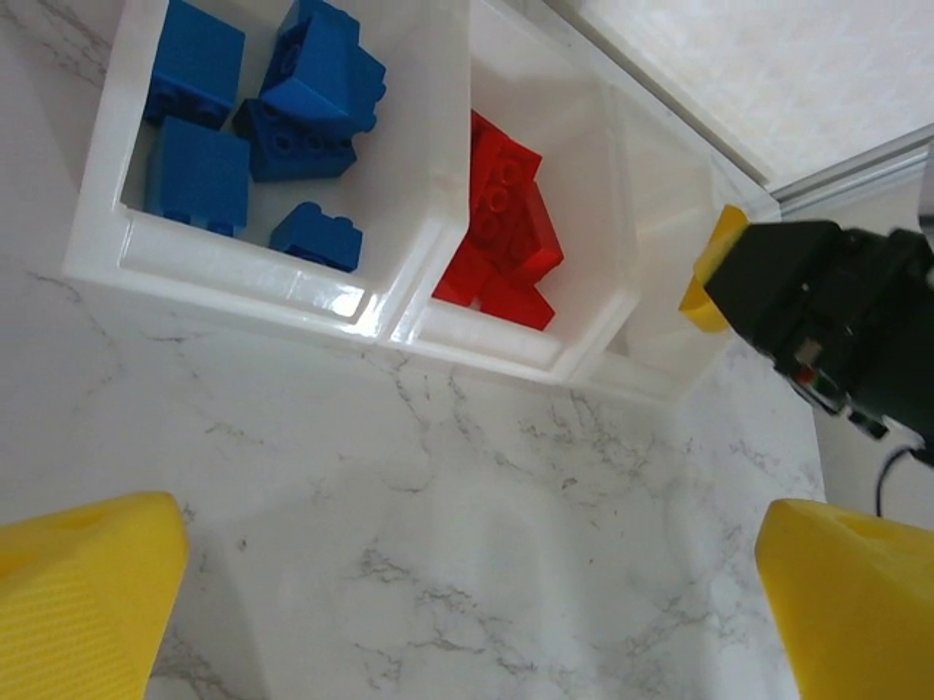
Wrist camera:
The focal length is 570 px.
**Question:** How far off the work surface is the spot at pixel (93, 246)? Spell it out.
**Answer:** Four centimetres

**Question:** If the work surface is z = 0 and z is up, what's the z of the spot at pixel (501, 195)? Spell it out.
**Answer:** Four centimetres

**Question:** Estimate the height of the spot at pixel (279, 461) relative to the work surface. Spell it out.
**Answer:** Zero centimetres

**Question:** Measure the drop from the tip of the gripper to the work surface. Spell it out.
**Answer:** Seventeen centimetres

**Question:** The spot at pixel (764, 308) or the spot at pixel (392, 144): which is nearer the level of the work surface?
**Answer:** The spot at pixel (392, 144)

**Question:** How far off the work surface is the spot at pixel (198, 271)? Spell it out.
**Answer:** Four centimetres

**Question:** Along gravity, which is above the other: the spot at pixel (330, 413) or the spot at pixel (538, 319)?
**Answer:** The spot at pixel (538, 319)

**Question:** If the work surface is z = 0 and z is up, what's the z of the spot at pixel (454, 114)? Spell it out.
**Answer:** Eight centimetres

